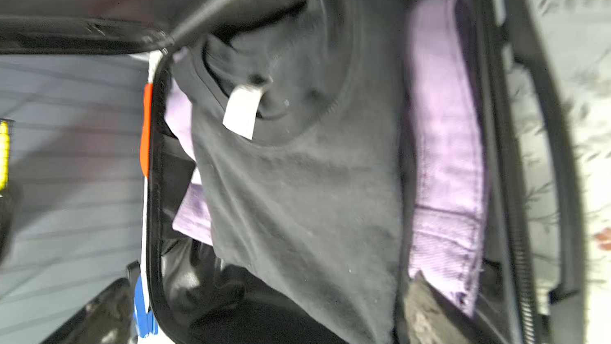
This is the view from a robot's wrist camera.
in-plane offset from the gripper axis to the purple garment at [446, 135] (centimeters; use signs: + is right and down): [+9.3, -2.3]
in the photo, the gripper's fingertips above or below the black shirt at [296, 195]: below
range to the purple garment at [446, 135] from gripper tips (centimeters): 11.6
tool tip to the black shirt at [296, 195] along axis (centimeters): 10.0
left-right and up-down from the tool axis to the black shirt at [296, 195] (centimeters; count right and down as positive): [+2.0, +3.9]
